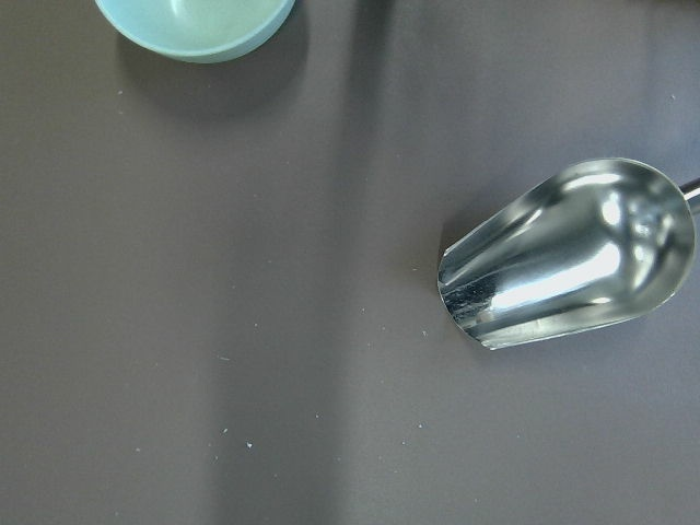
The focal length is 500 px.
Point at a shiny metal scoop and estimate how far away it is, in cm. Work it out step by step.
Position in the image: (594, 246)
Endpoints: (555, 175), (590, 329)
Size in the image = sqrt((590 - 555)**2 + (329 - 175)**2) = 158 px
Real size ~ 9.7 cm
Distance from the camera = focal length * real size / size in the image = 500 * 9.7 / 158 = 30.7 cm
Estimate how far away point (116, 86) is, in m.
0.36
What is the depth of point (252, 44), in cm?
31.6
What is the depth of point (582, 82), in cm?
33.8
